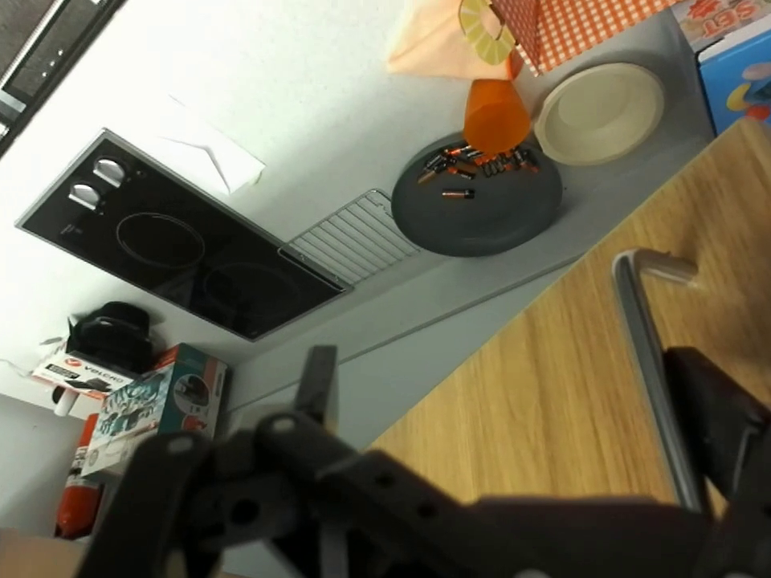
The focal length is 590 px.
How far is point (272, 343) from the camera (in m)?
1.303
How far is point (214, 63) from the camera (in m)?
0.739
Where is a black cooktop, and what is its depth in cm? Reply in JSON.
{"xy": [119, 213], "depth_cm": 95.4}
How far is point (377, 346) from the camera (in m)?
1.105
